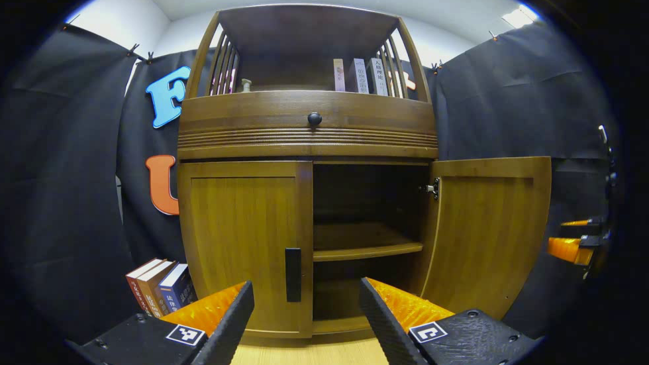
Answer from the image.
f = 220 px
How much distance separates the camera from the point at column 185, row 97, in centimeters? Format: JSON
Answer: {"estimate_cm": 34.6}
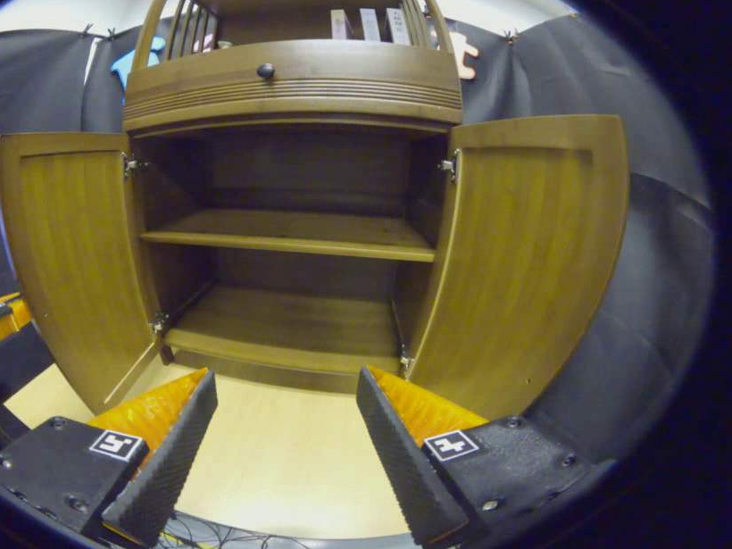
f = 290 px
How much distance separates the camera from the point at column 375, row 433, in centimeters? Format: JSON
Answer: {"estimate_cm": 11.7}
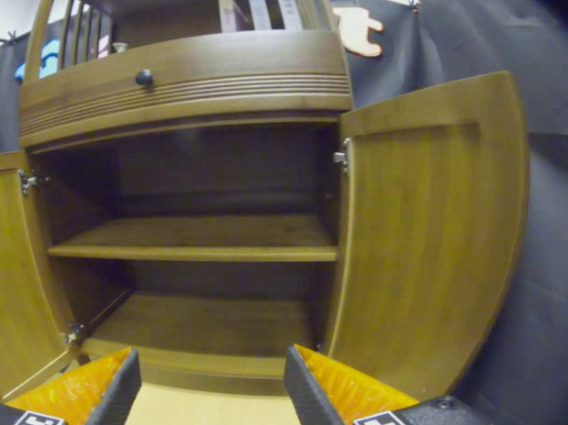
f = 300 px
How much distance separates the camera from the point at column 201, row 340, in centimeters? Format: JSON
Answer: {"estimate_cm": 55.7}
